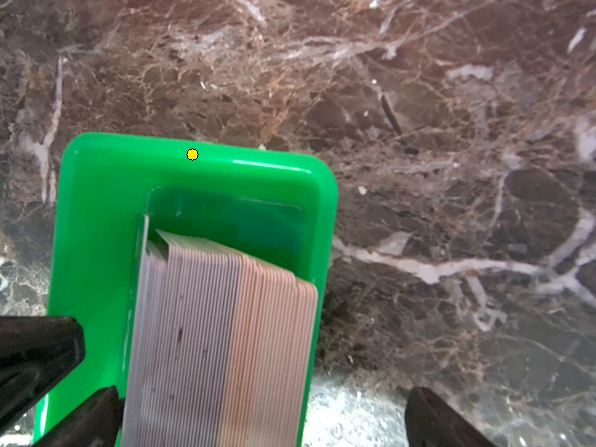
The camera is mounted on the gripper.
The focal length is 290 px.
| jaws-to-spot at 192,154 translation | 2.1 centimetres left / 6.8 centimetres up / 3.3 centimetres forward |
